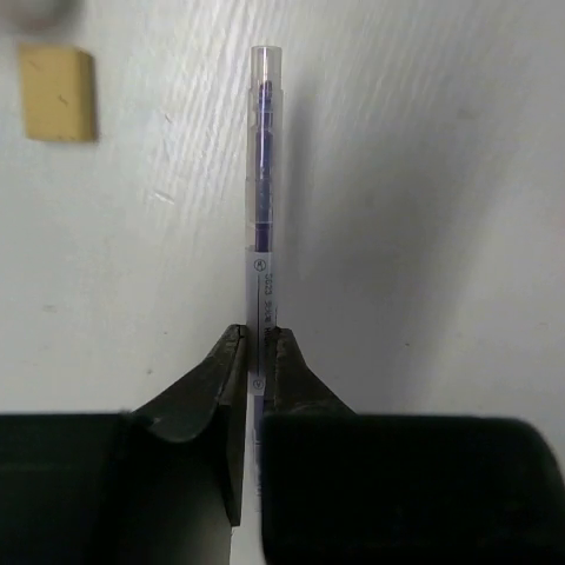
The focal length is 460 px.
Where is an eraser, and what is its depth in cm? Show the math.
Position in the image: (55, 71)
Opposite edges: (55, 45), (59, 140)
Span in the image = sqrt((59 - 55)^2 + (140 - 45)^2) = 95 px
Actual span: about 3.0 cm
Depth = focal length * actual span / span in the image = 460 * 3.0 / 95 = 14.5 cm
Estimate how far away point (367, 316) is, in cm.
19.4
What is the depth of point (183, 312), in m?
0.194
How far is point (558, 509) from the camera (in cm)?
3.0
